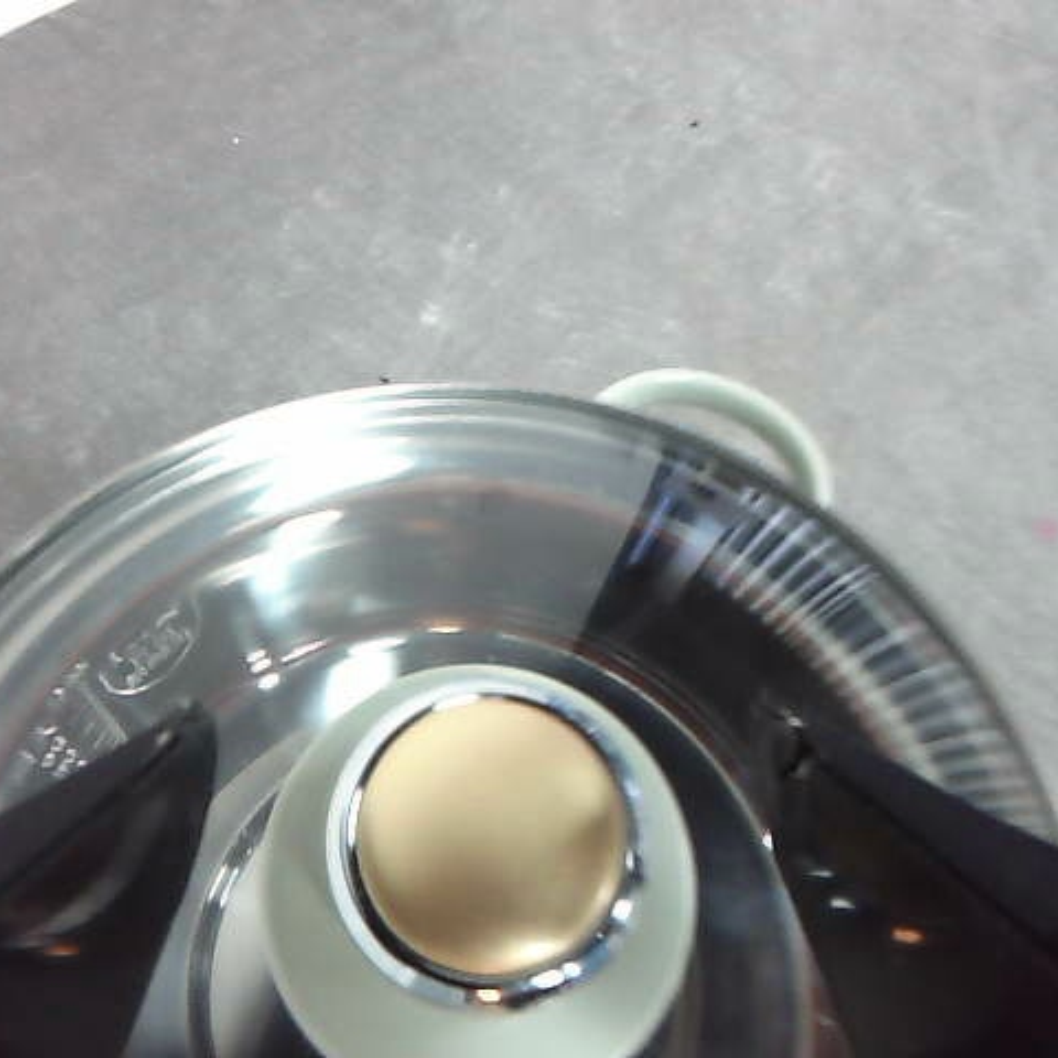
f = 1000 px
What width must the gripper clear to close on the knob?
About 1.5 inches across.
